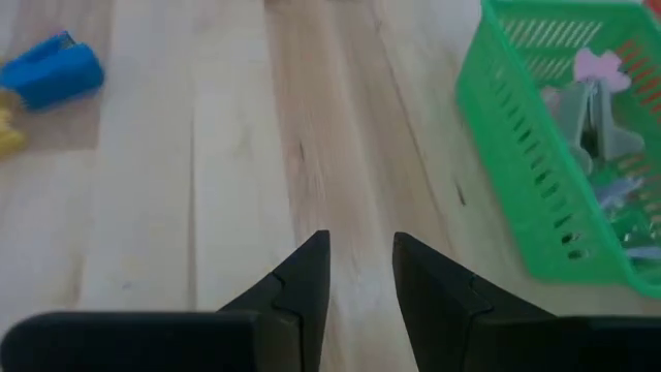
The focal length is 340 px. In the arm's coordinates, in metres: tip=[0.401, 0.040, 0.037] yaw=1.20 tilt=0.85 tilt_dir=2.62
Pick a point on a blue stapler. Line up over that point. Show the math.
Blue stapler: at (56, 72)
Where the gripper would land: (335, 279)
Error right in the image ≈ -0.133 m
Error up in the image ≈ 0.083 m
Image right, in the arm's axes = (cos(yaw), sin(yaw)) = (cos(1.20), sin(1.20)) = (0.362, 0.932)
Image up, in the arm's axes = (-sin(yaw), cos(yaw)) = (-0.932, 0.362)
Move = error right * image right + error up * image up = -0.133 * (0.362, 0.932) + 0.083 * (-0.932, 0.362) = (-0.126, -0.094) m
New position = tip + move = (0.401, 0.040) + (-0.126, -0.094) = (0.275, -0.054) m
Distance to move = sqrt((-0.126)^2 + (-0.094)^2) = 0.157 m
Lined up to begin with (within 0.02 m)? 0.157 >= 0.02, so no
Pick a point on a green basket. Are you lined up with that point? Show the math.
Green basket: at (533, 34)
Where the gripper would land: (335, 279)
Error right in the image ≈ 0.111 m
Error up in the image ≈ 0.135 m
Image right, in the arm's axes = (cos(yaw), sin(yaw)) = (cos(1.20), sin(1.20)) = (0.362, 0.932)
Image up, in the arm's axes = (-sin(yaw), cos(yaw)) = (-0.932, 0.362)
Move = error right * image right + error up * image up = 0.111 * (0.362, 0.932) + 0.135 * (-0.932, 0.362) = (-0.086, 0.152) m
New position = tip + move = (0.401, 0.040) + (-0.086, 0.152) = (0.315, 0.192) m
Distance to move = sqrt((-0.086)^2 + 0.152^2) = 0.175 m
Lined up (within 0.02 m)? 0.175 >= 0.02, so no
